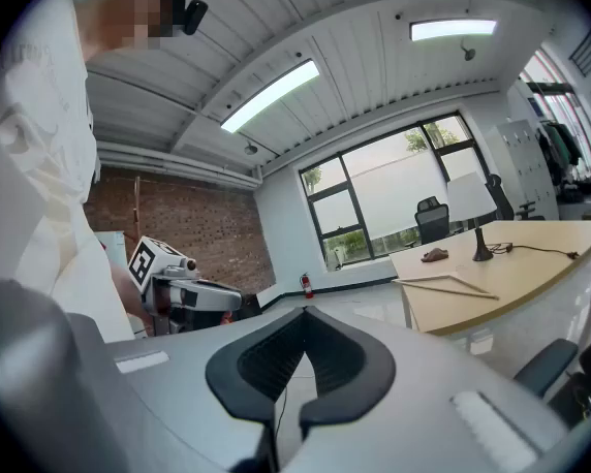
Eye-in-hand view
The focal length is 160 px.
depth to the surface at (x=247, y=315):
6.7 ft
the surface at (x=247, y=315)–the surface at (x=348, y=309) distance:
4.6 ft
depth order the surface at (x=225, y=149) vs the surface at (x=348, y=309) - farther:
The surface at (x=225, y=149)
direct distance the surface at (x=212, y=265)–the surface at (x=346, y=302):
7.0 ft
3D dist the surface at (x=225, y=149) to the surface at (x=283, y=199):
4.8 ft
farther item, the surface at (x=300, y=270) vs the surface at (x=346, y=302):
The surface at (x=300, y=270)
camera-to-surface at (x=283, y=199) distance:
10.5 ft
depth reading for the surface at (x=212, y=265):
7.4 ft
